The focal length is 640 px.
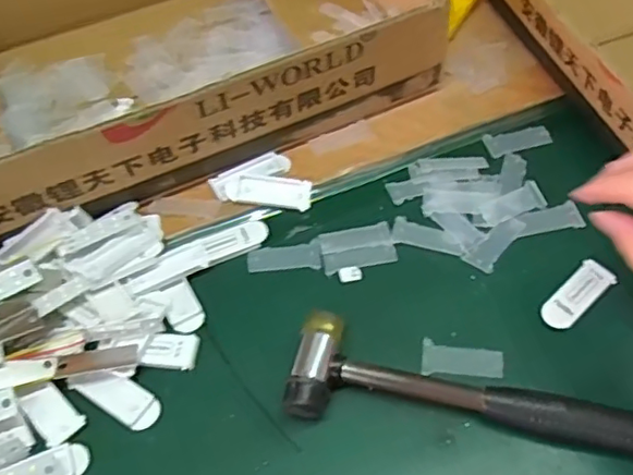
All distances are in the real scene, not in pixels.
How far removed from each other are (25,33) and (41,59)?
0.134 ft

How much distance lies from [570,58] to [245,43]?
0.842 feet

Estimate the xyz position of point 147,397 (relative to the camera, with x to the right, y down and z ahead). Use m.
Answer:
(-0.097, 0.093, 0.375)

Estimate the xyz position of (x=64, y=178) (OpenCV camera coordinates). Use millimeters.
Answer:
(-153, -36, 400)

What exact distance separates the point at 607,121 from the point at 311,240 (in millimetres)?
226

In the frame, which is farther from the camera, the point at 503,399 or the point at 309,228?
the point at 309,228

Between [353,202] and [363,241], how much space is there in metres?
0.035

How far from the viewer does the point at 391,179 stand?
457 millimetres

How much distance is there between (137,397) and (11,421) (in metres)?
0.068

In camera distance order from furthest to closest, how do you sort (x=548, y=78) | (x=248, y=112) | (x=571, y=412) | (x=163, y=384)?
(x=548, y=78)
(x=248, y=112)
(x=163, y=384)
(x=571, y=412)

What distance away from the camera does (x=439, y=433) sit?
1.147ft

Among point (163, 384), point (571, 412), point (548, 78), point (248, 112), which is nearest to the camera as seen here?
point (571, 412)

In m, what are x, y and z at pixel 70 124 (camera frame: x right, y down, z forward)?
(-0.183, -0.084, 0.489)

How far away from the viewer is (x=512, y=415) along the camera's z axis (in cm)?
33.8

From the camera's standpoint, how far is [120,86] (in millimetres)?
515

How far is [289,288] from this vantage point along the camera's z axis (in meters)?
0.413

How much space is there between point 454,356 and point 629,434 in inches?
4.03

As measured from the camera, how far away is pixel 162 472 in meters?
0.353

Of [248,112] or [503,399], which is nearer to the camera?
[503,399]

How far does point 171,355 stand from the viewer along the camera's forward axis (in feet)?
1.269

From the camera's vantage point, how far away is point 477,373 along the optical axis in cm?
36.8

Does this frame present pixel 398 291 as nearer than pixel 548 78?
Yes

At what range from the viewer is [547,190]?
43.9 cm
